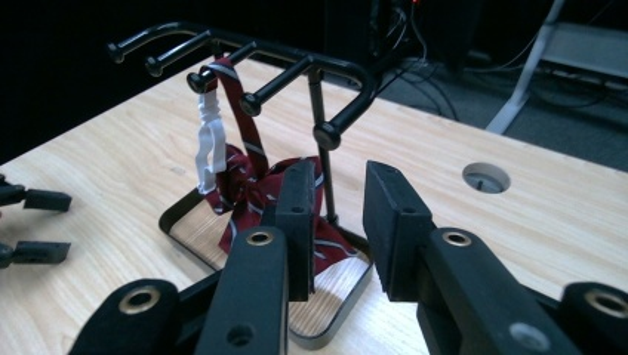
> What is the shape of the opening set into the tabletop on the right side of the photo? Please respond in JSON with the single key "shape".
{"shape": "round"}
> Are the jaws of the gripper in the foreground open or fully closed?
The jaws of the gripper are open, with a gap between them.
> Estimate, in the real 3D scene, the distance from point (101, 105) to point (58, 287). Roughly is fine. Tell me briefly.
Approximately 816 mm.
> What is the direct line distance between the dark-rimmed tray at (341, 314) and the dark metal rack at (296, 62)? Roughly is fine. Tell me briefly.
That's roughly 181 mm.
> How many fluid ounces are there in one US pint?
16 fluid ounces
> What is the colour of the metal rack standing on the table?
Black
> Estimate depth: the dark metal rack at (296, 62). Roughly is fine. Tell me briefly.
Maybe 176 mm.
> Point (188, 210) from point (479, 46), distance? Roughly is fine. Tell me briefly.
1974 mm or so.
